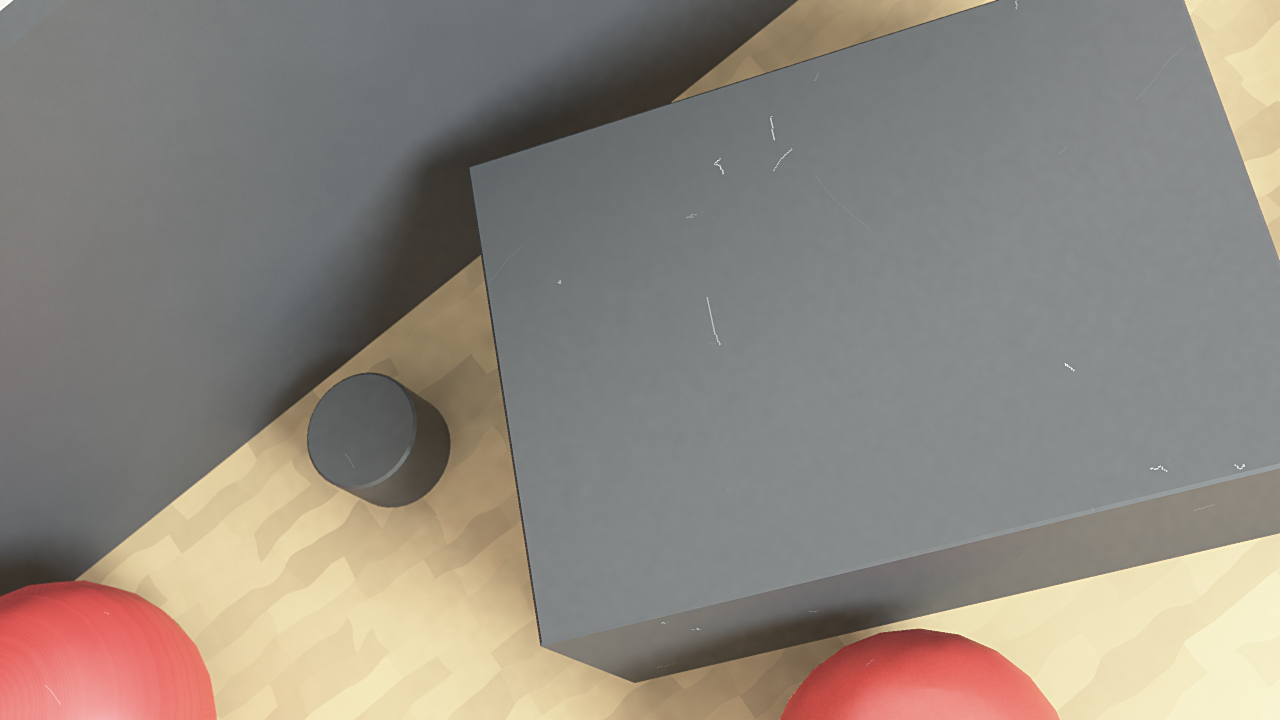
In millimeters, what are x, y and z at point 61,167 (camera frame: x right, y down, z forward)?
(-126, -42, 331)

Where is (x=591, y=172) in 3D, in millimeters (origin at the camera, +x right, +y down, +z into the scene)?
(-12, -45, 366)

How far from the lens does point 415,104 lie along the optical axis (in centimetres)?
38.3

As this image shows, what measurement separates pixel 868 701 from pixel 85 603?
0.203 metres

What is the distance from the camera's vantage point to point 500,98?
40.1 cm

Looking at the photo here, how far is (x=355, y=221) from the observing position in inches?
15.94

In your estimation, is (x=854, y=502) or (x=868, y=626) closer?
(x=854, y=502)

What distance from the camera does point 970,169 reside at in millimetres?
338

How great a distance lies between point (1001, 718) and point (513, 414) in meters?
0.126

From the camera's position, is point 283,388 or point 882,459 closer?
point 882,459

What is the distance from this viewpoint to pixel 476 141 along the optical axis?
0.409m

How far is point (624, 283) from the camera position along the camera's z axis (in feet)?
1.161

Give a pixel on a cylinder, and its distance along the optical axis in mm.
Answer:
(378, 440), 415 mm

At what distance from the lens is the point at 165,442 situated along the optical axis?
1.414ft

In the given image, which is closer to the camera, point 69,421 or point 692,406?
point 692,406

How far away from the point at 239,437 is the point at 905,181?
0.717ft

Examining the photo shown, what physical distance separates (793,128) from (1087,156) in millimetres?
66

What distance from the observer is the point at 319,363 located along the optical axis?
0.446m
